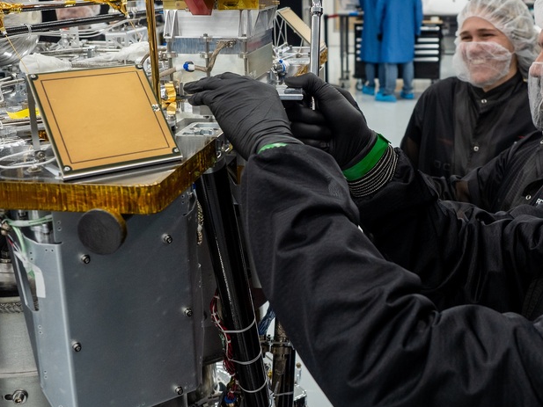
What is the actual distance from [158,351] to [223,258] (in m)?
0.29

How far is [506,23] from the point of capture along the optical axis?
86.7 inches

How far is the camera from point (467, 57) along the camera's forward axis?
223cm

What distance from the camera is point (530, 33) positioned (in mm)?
2209

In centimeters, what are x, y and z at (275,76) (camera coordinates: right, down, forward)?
(1, -26, 140)

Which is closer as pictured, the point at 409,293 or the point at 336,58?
the point at 409,293

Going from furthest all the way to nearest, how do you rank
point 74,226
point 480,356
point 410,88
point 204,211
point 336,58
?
point 336,58 > point 410,88 > point 204,211 > point 74,226 > point 480,356

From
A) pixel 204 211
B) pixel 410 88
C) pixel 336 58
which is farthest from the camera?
pixel 336 58

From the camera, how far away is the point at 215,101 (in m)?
0.94

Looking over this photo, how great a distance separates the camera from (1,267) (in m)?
1.03

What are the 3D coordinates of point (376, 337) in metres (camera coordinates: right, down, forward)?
(0.11, 0.14, 0.69)

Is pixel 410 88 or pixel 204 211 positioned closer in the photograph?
pixel 204 211

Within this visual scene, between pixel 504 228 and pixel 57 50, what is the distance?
106 cm

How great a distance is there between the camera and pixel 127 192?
77cm

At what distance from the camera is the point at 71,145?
0.81 metres

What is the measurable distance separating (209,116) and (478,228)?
0.51 m

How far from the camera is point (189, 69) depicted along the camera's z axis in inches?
44.7

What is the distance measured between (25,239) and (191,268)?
221mm

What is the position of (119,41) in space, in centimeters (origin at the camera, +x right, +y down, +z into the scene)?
(-38, -41, 173)

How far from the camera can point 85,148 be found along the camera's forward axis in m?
0.81

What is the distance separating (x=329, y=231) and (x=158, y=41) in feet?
2.18

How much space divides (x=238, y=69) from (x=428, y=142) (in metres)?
1.41

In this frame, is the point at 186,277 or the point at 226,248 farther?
the point at 226,248
